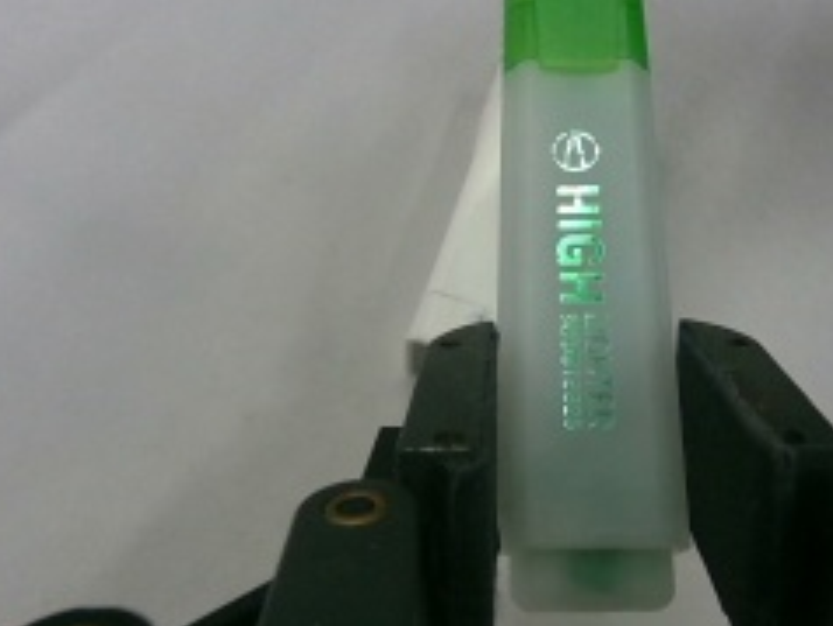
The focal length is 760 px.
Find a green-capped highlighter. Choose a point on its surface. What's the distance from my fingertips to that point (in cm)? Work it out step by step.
Where the fingertips would meet: at (589, 382), depth: about 11.4 cm
Green-capped highlighter: at (589, 407), depth: about 8.4 cm
Ahead = object depth - fingertip depth = 8.4 - 11.4 = -3.0 cm
Right of the fingertips: about -0.2 cm
Down from the fingertips: about 0.1 cm
Total distance = sqrt(ahead^2 + right^2 + down^2) = sqrt((-3.0)^2 + (-0.2)^2 + 0.1^2) = 3.0 cm
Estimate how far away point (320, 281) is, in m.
0.179
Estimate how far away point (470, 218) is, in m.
0.169
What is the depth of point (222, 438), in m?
0.158
